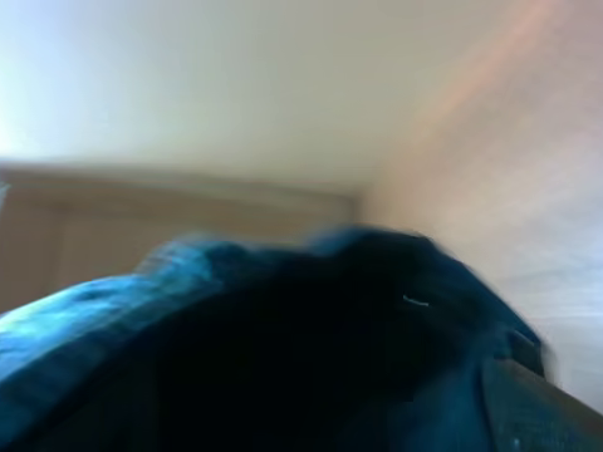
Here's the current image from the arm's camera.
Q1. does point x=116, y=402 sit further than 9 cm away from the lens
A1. no

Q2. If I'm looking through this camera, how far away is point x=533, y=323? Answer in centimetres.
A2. I'd estimate 26.4 cm.

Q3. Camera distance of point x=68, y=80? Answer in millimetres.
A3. Close to 547 mm.

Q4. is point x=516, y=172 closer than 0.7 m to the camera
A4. yes

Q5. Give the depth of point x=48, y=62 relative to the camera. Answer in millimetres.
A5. Its depth is about 509 mm.

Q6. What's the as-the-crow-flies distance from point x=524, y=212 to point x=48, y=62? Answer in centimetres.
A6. 55.2 cm

